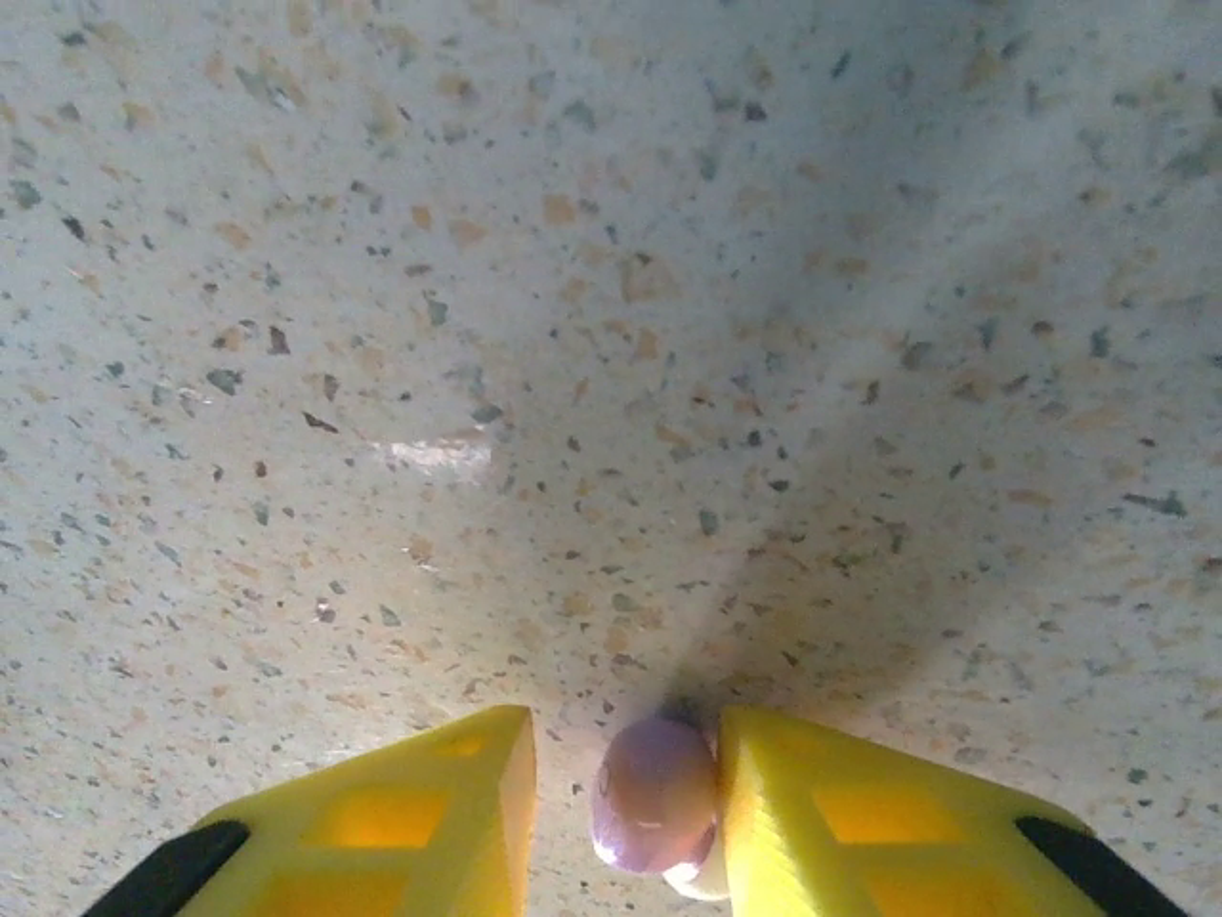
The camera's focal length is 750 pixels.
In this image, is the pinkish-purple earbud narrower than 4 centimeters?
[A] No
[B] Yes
B
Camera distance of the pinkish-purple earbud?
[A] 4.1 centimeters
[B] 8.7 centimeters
B
